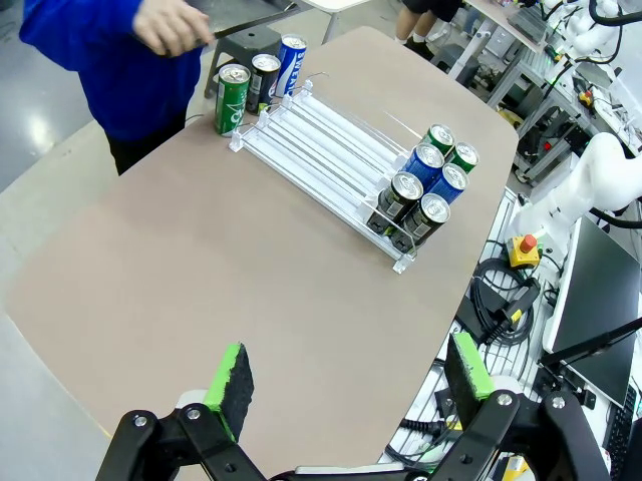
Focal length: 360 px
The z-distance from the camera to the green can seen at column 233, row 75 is 20.9 in.
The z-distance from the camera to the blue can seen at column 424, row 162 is 22.2 in.
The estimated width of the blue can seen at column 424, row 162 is 2.1 in.
